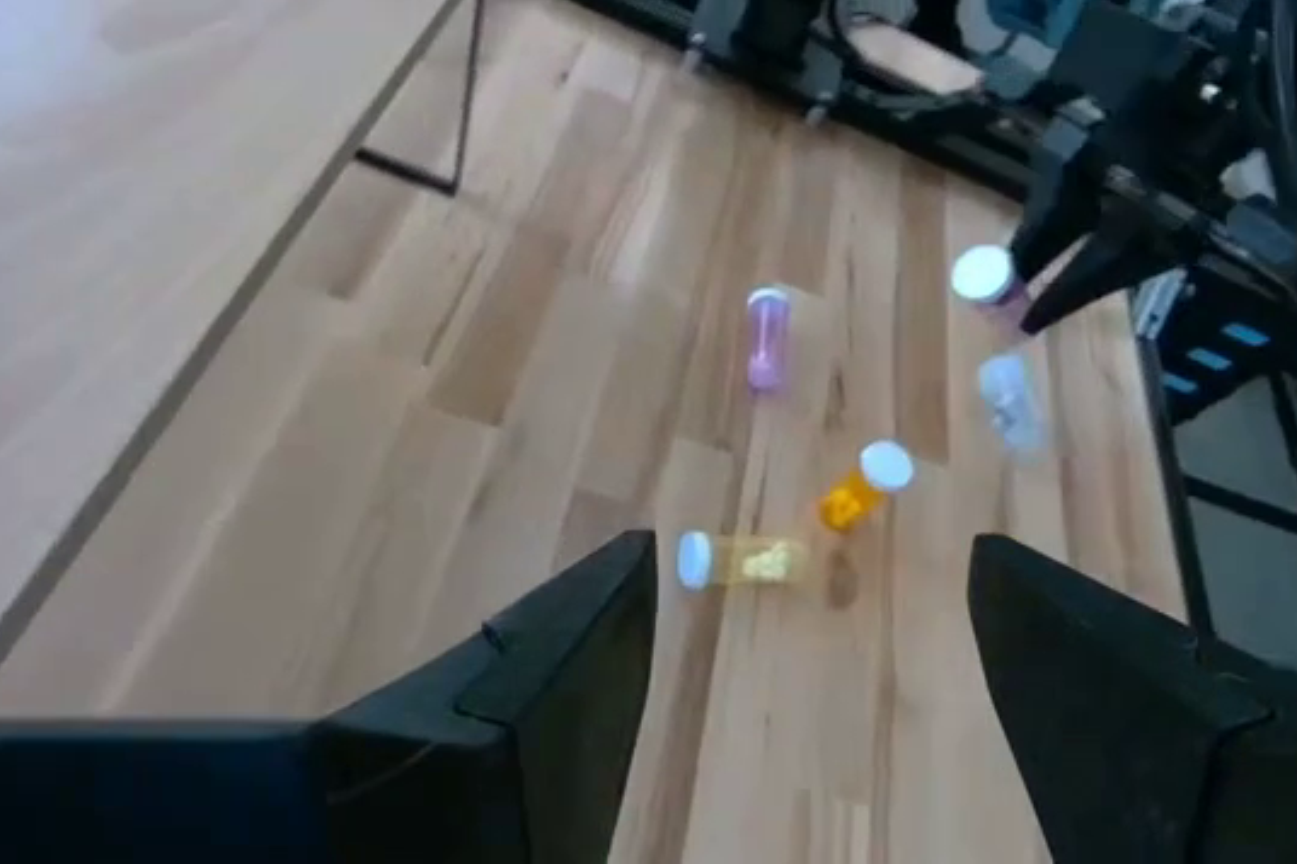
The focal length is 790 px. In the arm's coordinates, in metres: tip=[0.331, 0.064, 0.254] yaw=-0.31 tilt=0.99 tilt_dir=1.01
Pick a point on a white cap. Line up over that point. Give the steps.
White cap: pixel (884, 456)
Spot straight below the gripper: (547, 830)
Offset right in the picture ≈ 0.137 m
Offset up in the picture ≈ 0.174 m
Picture right, in the arm's axes = (cos(yaw), sin(yaw)) = (cos(-0.31), sin(-0.31)) = (0.952, -0.305)
Picture up, in the arm's axes = (-sin(yaw), cos(yaw)) = (0.305, 0.952)
Move = offset right × picture right + offset up × picture up = 0.137 × (0.952, -0.305) + 0.174 × (0.305, 0.952) = (0.183, 0.124) m
Goal = tip + move = (0.331, 0.064) + (0.183, 0.124) = (0.514, 0.188) m
Length of the move = √(0.183² + 0.124²) = 0.221 m
Lined up before the move (within 0.02 m)? 0.221 ≥ 0.02, so no
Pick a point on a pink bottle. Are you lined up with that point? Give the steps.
Pink bottle: pixel (765, 303)
Spot straight below the gripper: (547, 830)
Offset right in the picture ≈ 0.086 m
Offset up in the picture ≈ 0.298 m
Picture right, in the arm's axes = (cos(yaw), sin(yaw)) = (cos(-0.31), sin(-0.31)) = (0.952, -0.305)
Picture up, in the arm's axes = (-sin(yaw), cos(yaw)) = (0.305, 0.952)
Move = offset right × picture right + offset up × picture up = 0.086 × (0.952, -0.305) + 0.298 × (0.305, 0.952) = (0.173, 0.257) m
Goal = tip + move = (0.331, 0.064) + (0.173, 0.257) = (0.504, 0.321) m
Length of the move = √(0.173² + 0.257²) = 0.310 m
Lined up (within 0.02 m)? 0.310 ≥ 0.02, so no
